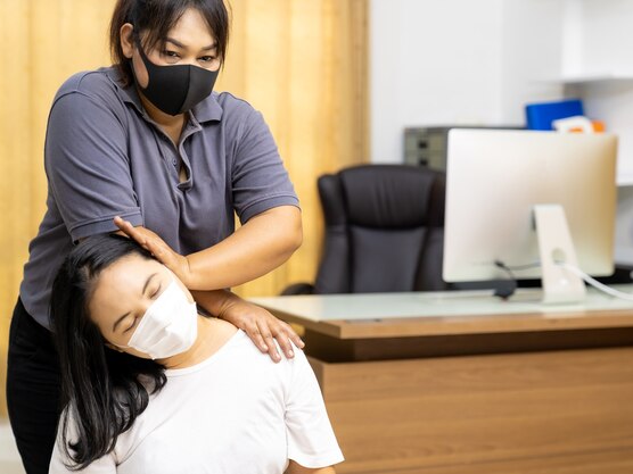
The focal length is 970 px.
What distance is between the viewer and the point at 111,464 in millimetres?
1482

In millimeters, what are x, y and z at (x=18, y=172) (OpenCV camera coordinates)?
(-1150, -251, 3760)

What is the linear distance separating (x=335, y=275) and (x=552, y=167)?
1.35m

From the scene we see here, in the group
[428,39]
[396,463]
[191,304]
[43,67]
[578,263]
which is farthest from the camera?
[428,39]

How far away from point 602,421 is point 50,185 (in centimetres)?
176

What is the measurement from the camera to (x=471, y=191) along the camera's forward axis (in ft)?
9.02

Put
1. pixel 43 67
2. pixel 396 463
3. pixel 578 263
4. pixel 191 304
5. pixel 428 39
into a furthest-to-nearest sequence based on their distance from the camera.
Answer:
1. pixel 428 39
2. pixel 43 67
3. pixel 578 263
4. pixel 396 463
5. pixel 191 304

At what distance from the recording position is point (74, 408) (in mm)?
1486

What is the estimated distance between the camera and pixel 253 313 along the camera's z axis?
5.46 feet

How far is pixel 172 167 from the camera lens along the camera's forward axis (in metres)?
1.64

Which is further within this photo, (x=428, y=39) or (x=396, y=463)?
(x=428, y=39)

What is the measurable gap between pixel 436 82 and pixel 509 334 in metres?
2.18

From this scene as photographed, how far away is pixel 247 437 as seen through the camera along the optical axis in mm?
1535

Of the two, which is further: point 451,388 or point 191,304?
point 451,388

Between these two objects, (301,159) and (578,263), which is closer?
(578,263)

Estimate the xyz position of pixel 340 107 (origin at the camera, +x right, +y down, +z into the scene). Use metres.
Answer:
(0.11, -0.58, 4.31)

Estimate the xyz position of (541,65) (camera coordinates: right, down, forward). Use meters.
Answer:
(1.07, -0.82, 4.63)

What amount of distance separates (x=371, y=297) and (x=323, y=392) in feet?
2.43

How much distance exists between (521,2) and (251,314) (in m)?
3.34

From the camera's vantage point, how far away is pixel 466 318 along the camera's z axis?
102 inches

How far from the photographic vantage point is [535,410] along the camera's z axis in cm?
264

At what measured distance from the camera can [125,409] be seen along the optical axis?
4.91 feet

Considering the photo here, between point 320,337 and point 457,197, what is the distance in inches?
21.8
